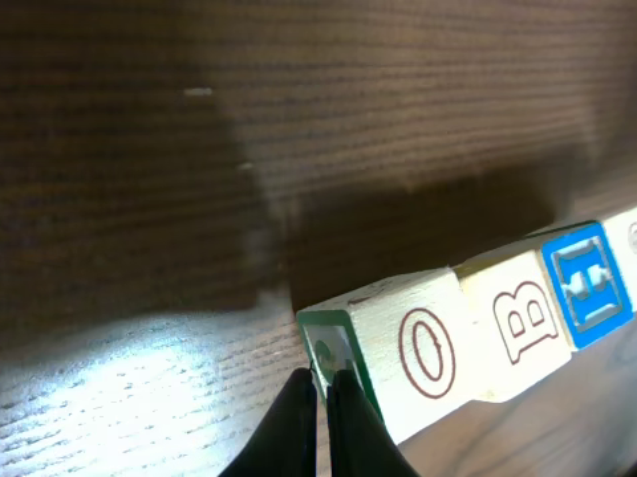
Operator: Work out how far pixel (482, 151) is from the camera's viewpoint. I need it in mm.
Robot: 134 millimeters
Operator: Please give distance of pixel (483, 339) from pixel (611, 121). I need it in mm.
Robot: 123 millimeters
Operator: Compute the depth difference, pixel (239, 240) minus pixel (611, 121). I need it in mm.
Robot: -67 millimeters
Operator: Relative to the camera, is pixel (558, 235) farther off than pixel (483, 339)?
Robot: Yep
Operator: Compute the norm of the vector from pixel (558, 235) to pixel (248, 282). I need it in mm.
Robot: 88 millimeters
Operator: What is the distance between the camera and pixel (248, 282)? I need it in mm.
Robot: 105 millimeters
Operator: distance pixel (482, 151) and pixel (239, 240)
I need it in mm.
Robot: 82 millimeters
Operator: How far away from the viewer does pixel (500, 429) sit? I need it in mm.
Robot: 207 millimeters
